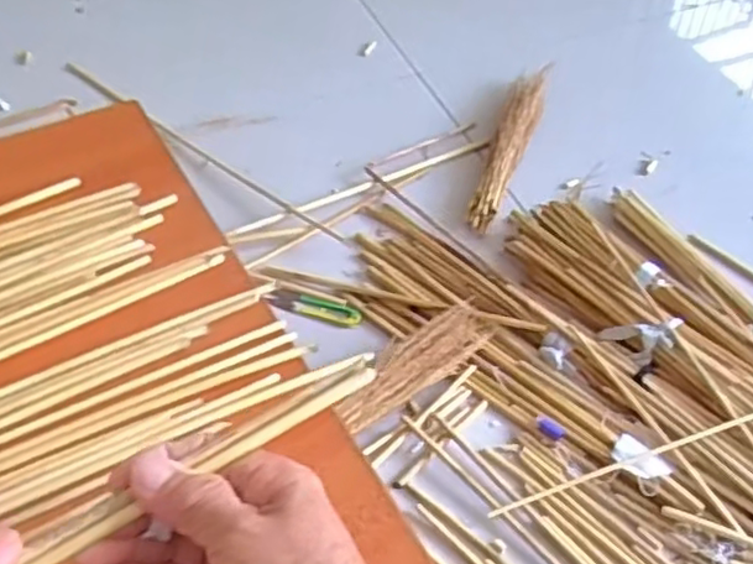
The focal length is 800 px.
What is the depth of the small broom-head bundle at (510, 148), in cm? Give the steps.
Opposite edges: (550, 63), (477, 232)
Physical size: about 26.2 cm
Size in pixels = sqrt((550 - 477)^2 + (232 - 63)^2) = 184 px
Depth = focal length * physical size / size in pixels = 800 * 26.2 / 184 = 113.9 cm
